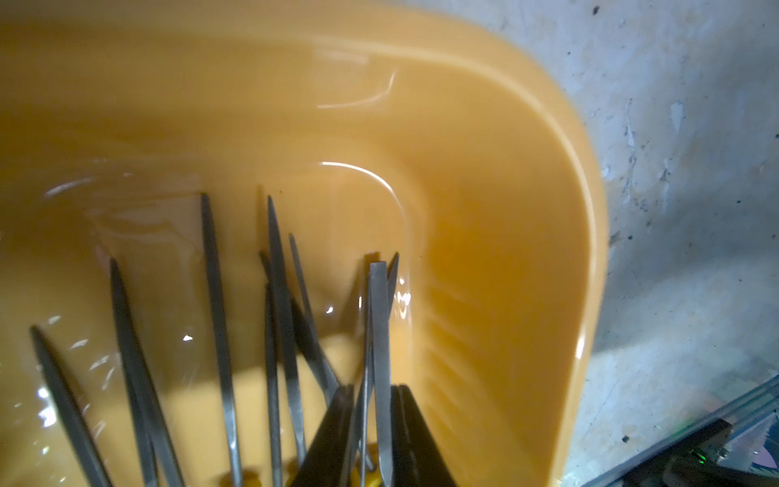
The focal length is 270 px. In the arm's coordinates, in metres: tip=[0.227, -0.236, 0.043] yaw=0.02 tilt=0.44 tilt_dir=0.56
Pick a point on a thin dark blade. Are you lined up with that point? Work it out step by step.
Thin dark blade: pixel (69, 411)
Going straight down, the gripper lands at: (355, 349)
Offset right in the picture ~ -0.094 m
Offset up in the picture ~ 0.004 m
Picture right, in the arm's axes = (cos(yaw), sin(yaw)) = (cos(0.02), sin(0.02)) = (1.000, 0.020)
Picture up, in the arm's axes = (-sin(yaw), cos(yaw)) = (-0.020, 1.000)
Move = offset right * picture right + offset up * picture up = -0.094 * (1.000, 0.020) + 0.004 * (-0.020, 1.000) = (-0.094, 0.002) m
New position = tip + move = (0.227, -0.236) + (-0.094, 0.002) = (0.133, -0.234) m
Distance to move = sqrt((-0.094)**2 + 0.002**2) = 0.094 m
Lined up (within 0.02 m)? 0.094 >= 0.02, so no
